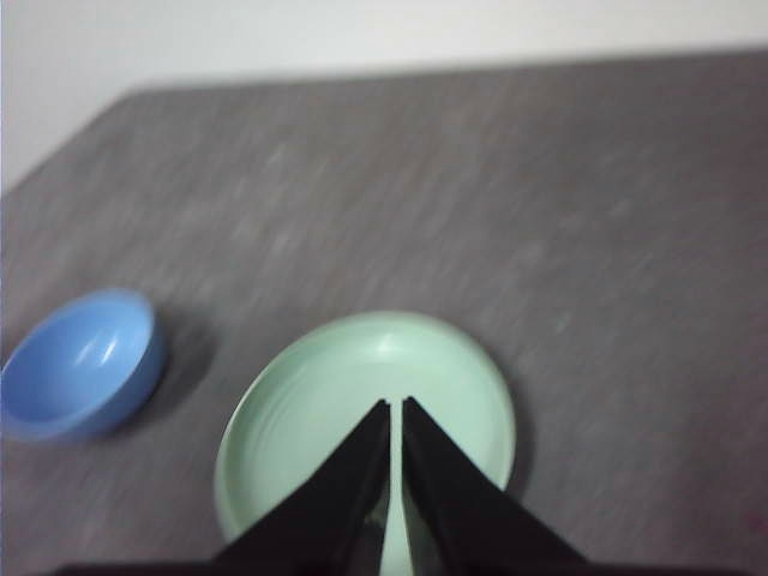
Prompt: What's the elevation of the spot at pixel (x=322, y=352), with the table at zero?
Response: Its height is 1.7 centimeters.

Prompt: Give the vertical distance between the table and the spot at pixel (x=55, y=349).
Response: Its height is 3.7 centimeters.

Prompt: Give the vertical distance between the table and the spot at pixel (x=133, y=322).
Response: Its height is 3.2 centimeters.

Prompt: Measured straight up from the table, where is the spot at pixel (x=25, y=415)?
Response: It's 4.2 centimeters up.

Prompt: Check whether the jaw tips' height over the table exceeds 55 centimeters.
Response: No

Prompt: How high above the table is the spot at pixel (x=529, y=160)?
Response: It's 0.0 centimeters up.

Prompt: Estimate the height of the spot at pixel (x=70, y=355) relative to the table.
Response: It's 2.6 centimeters up.

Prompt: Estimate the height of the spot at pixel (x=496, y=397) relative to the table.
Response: Its height is 2.3 centimeters.

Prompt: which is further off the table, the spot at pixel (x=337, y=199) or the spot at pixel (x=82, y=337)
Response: It's the spot at pixel (x=82, y=337).

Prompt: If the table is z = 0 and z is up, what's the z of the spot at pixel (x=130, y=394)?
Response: Its height is 4.1 centimeters.

